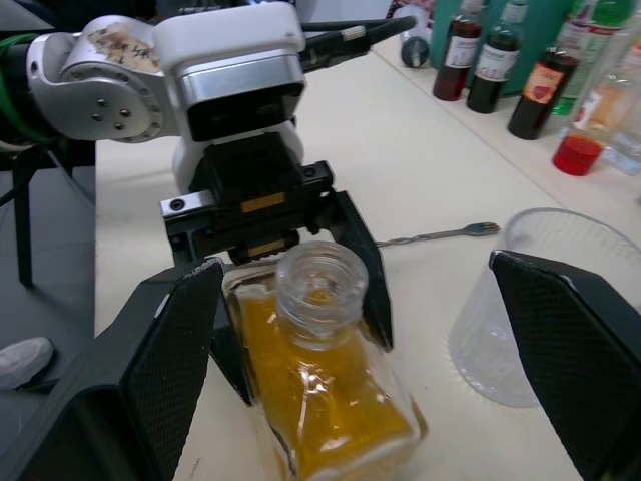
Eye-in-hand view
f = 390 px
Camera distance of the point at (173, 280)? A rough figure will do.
3 in.

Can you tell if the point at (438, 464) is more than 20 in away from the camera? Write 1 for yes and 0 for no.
0

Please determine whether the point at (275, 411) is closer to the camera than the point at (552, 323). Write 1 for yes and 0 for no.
0

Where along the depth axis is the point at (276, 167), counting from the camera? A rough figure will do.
6 in.

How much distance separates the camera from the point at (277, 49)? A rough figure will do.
5 in.

